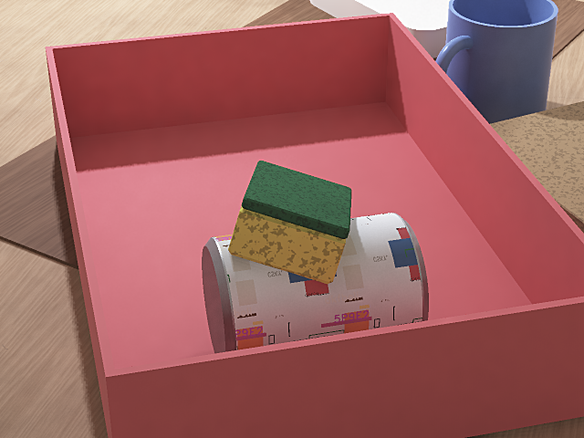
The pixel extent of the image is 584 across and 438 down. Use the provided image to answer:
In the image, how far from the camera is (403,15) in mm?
1079

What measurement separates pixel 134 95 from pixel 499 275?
12.28 inches

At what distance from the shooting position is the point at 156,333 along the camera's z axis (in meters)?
0.673

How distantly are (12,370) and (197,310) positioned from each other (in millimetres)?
111

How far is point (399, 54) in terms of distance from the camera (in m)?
0.879

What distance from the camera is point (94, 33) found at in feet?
3.480

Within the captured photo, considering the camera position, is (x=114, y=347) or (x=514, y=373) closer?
(x=514, y=373)

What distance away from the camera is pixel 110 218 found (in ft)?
2.559

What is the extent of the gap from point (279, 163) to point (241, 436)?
31.3 centimetres

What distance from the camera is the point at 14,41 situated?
3.429ft

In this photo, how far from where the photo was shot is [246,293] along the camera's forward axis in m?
0.599

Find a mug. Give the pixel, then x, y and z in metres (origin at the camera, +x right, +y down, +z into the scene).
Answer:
(501,54), at (0.152, -0.119, 0.856)

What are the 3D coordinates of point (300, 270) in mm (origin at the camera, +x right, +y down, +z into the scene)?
(4, 26, 604)

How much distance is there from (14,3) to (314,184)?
1.872ft

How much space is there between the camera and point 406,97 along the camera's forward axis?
875 millimetres

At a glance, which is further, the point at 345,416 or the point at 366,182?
the point at 366,182

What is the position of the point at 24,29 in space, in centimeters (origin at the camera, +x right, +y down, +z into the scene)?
(-24.2, -17.1, 106.8)

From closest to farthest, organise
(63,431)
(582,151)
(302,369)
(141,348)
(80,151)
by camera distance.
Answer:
(302,369)
(63,431)
(141,348)
(582,151)
(80,151)
